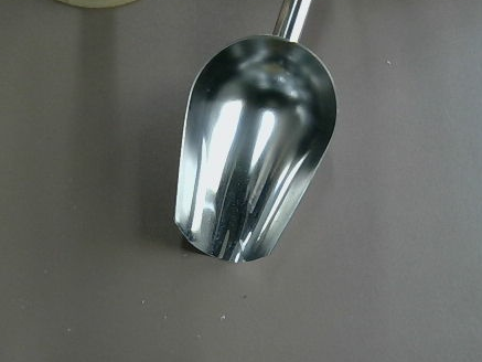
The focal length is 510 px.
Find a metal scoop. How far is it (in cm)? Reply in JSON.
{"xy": [263, 104], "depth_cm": 34.2}
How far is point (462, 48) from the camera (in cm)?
37.4
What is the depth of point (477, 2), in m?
0.379
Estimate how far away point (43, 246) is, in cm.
36.2
